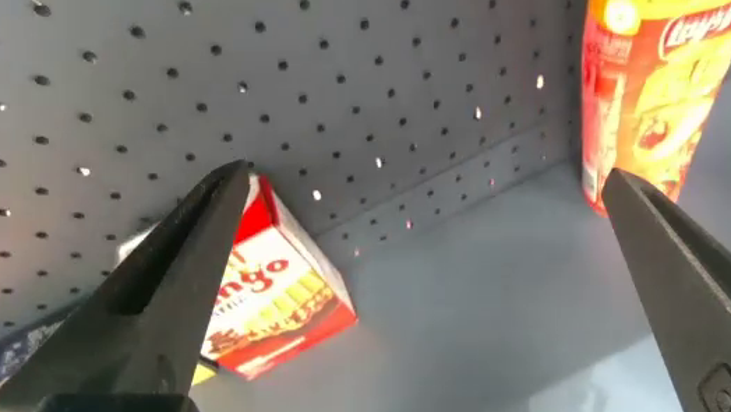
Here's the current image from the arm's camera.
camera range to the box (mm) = 301
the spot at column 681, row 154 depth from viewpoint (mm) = 282
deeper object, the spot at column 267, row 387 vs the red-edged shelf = red-edged shelf not found
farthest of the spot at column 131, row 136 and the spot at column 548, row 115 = spot at column 548, row 115
